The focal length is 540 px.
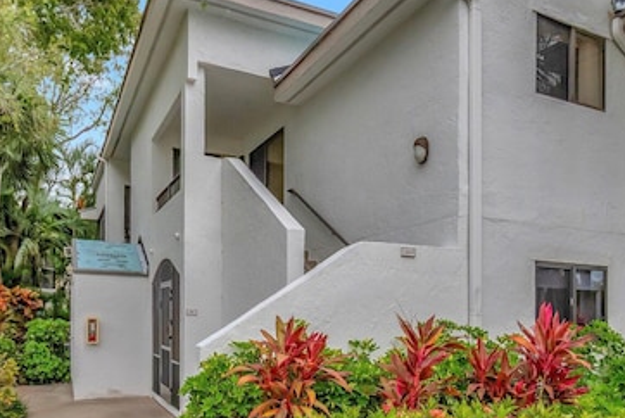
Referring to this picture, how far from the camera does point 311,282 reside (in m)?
6.30

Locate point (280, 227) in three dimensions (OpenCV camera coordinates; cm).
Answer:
(-47, 28, 774)

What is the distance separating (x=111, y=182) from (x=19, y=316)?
5.50 meters

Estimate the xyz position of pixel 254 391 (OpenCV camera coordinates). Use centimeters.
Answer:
(-50, 156, 447)

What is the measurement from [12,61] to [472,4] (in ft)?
29.5

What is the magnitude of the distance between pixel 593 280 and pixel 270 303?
525 cm

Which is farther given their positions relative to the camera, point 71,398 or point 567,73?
point 71,398

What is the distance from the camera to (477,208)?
7141 mm

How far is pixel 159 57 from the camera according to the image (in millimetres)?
11372

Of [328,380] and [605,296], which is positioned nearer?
[328,380]

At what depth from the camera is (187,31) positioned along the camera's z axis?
9686 mm

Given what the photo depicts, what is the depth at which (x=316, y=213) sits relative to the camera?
10264 millimetres

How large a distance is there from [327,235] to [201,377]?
5.68m

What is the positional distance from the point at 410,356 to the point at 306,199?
20.8 feet

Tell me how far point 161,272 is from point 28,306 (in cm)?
679

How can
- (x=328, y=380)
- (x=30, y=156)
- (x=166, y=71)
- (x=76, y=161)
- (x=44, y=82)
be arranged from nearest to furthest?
(x=328, y=380) < (x=166, y=71) < (x=44, y=82) < (x=30, y=156) < (x=76, y=161)

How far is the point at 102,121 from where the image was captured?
23.8 m

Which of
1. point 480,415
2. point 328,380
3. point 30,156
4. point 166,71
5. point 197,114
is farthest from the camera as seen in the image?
point 30,156

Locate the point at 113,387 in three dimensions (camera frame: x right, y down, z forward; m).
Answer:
(-4.39, 3.94, 11.45)

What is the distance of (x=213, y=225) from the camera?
9658 mm

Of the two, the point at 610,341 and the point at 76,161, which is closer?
the point at 610,341

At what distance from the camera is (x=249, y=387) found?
447 centimetres

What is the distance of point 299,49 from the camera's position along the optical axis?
10923 mm
